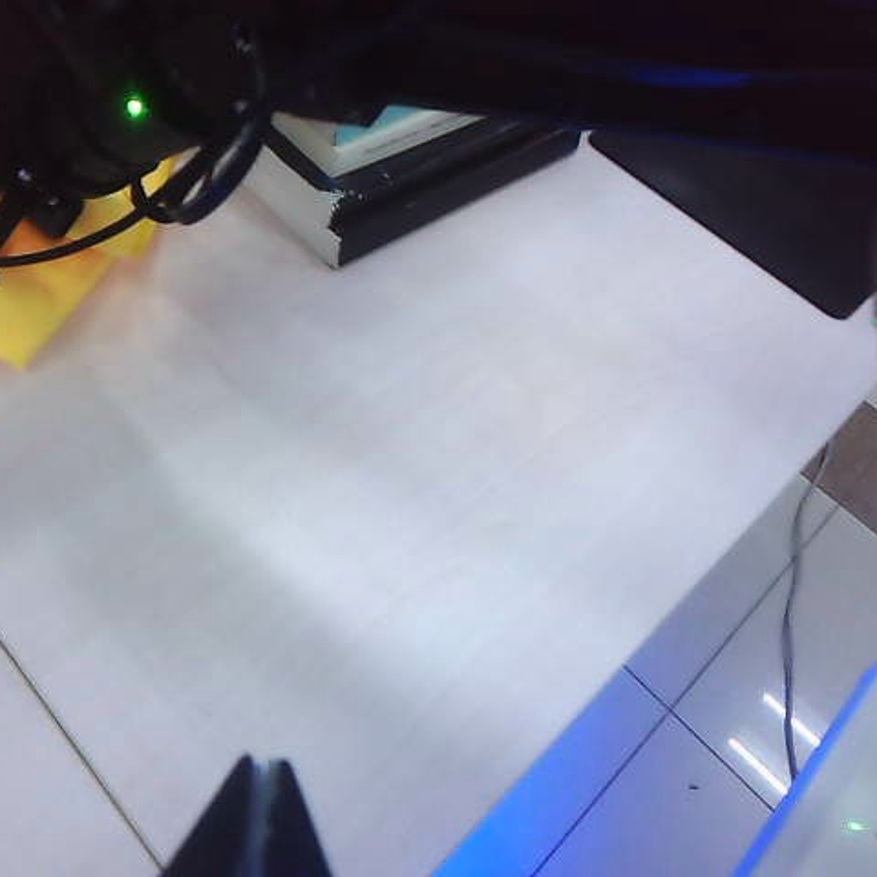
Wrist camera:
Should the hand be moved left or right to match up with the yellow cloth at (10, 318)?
Confirmed: left.
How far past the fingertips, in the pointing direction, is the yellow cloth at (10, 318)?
About 396 mm.
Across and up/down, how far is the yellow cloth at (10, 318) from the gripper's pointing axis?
The gripper should go 191 mm left and 95 mm down.
